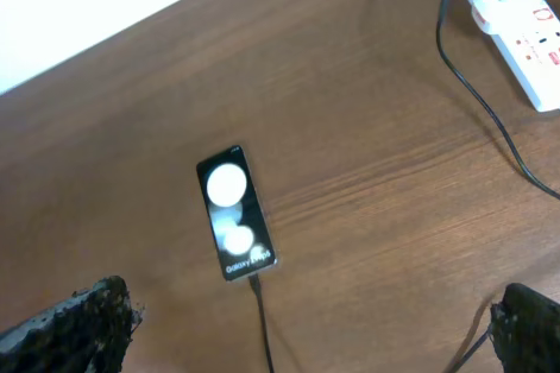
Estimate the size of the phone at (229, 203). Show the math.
Real size ≈ 16.5 cm
Opposite edges: (215, 154), (251, 272)
Apparent size = sqrt((251 - 215)^2 + (272 - 154)^2) = 123 px
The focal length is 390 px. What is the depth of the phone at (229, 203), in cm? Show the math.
Distance from the camera = focal length * real size / apparent size = 390 * 16.5 / 123 = 52.3 cm
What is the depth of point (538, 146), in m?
0.423
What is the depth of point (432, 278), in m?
0.412
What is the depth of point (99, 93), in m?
0.624
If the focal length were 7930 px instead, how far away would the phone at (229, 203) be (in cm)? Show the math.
Distance from the camera = focal length * real size / apparent size = 7930 * 16.5 / 123 = 1063.8 cm
